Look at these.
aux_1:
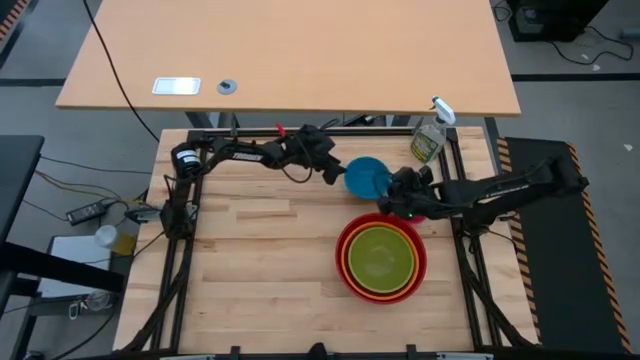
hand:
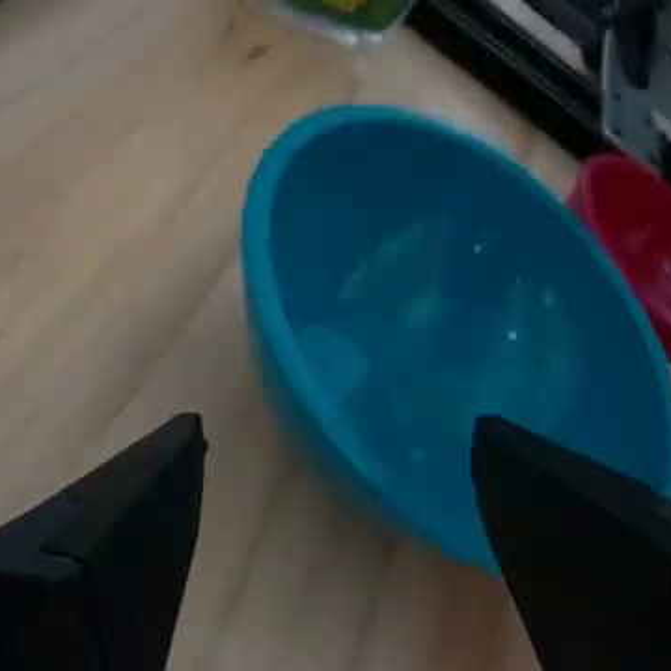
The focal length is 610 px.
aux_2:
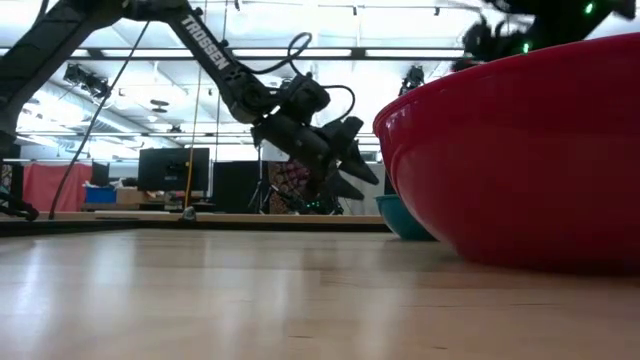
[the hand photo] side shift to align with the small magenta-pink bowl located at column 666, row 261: 18.2 cm right
